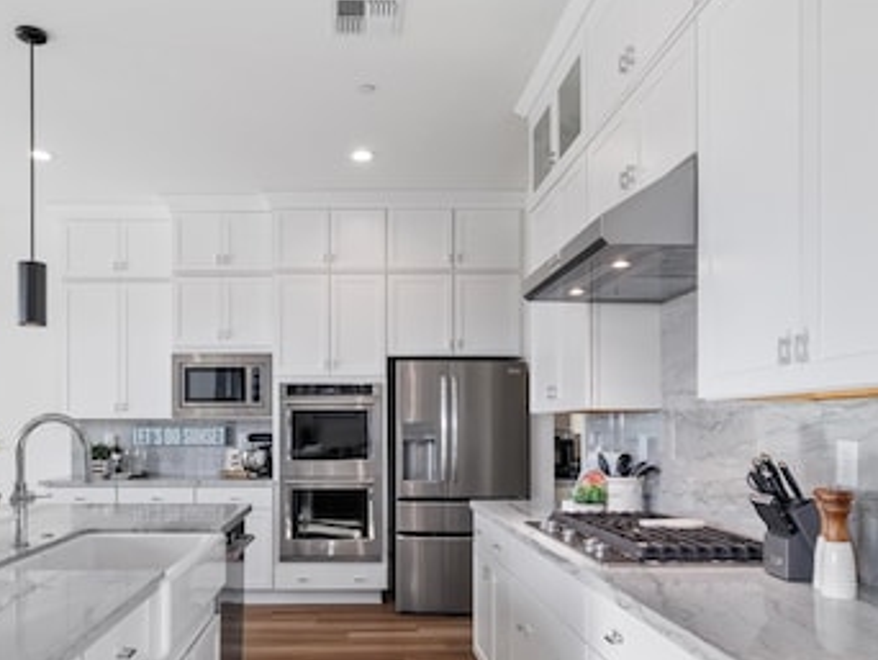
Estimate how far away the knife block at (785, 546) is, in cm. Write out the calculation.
Edges: (797, 501), (797, 583)
Physical span ~ 19.3 cm
Span in the image = 583 - 501 = 82 px
Focal length ~ 710 px
Depth = focal length * physical span / span in the image = 710 * 19.3 / 82 = 167.1 cm
